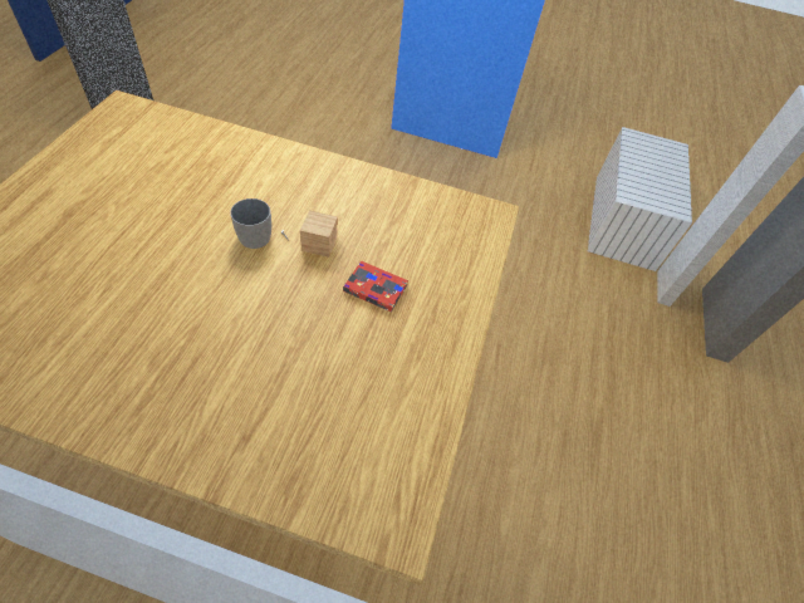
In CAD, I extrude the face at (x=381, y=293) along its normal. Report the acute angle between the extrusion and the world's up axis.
About 1 degree.
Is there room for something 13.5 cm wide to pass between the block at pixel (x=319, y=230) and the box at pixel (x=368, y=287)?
No.
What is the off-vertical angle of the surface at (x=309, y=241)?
About 0 degrees.
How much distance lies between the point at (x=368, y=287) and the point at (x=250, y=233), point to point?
About 23.6 cm.
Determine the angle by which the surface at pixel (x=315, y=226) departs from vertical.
About 89 degrees.
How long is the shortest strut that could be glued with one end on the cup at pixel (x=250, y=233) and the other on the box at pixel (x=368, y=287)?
About 17.7 cm.
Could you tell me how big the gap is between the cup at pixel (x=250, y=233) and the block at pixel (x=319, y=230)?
About 5.9 cm.
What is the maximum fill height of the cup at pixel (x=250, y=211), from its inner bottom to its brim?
About 6.6 cm.
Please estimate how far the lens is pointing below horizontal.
About 53 degrees.
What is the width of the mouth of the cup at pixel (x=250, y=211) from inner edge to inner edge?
About 6.8 cm.
